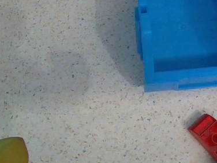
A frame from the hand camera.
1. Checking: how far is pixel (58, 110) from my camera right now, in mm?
It's about 329 mm away.
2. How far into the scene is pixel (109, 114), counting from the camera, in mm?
That's 317 mm.
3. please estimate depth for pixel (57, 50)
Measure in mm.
Looks like 367 mm.
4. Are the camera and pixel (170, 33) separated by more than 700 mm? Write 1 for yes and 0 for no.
0
